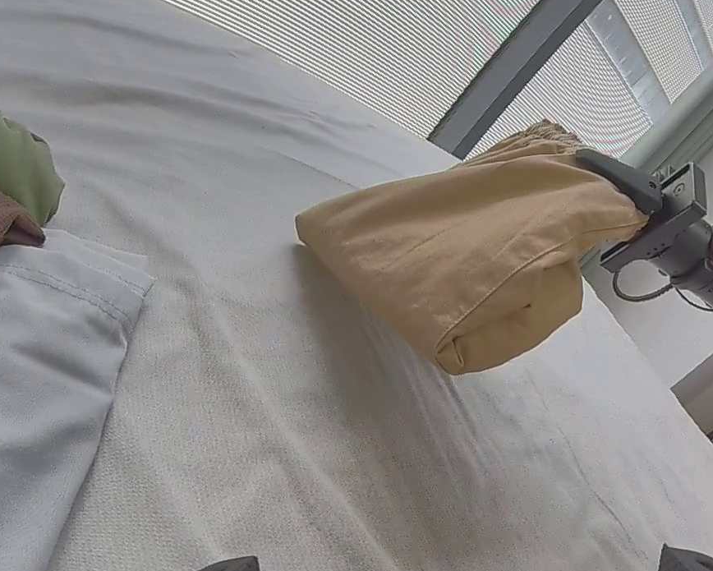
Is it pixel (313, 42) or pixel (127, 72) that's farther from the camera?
Pixel (313, 42)

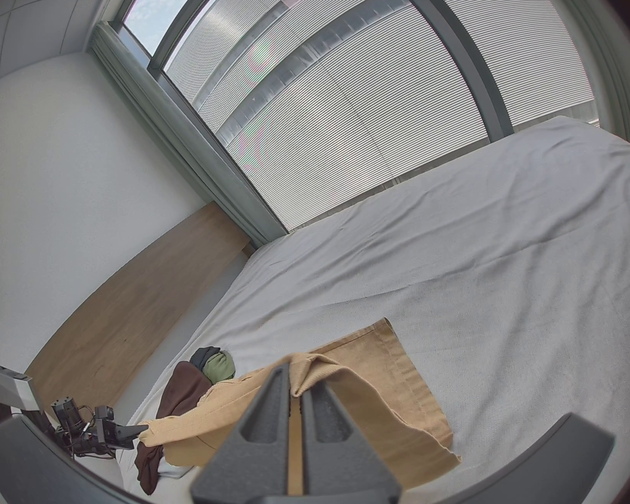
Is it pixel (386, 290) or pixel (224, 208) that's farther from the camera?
Pixel (224, 208)

